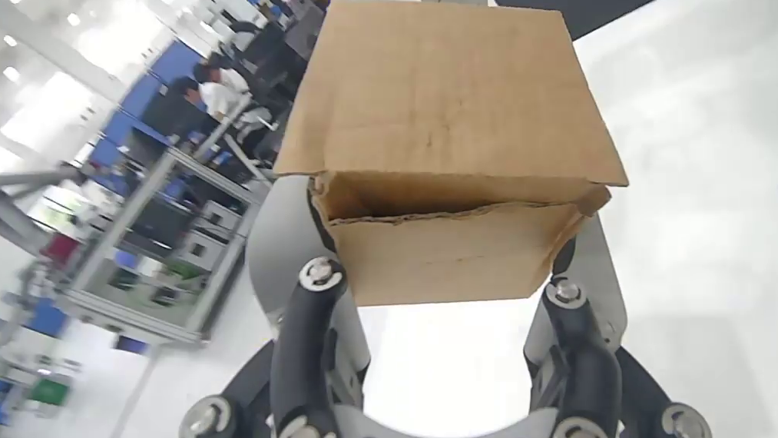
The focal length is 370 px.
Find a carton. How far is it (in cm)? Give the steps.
Location: (441, 113)
Edges: (279, 151), (620, 160)
Size in pixels = sqrt((620 - 279)^2 + (160 - 151)^2) = 341 px
Physical size: about 8.5 cm
Distance = focal length * physical size / size in pixels = 370 * 8.5 / 341 = 9.2 cm
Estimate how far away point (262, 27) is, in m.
4.07
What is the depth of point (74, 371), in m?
5.03
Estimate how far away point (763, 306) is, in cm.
26.6
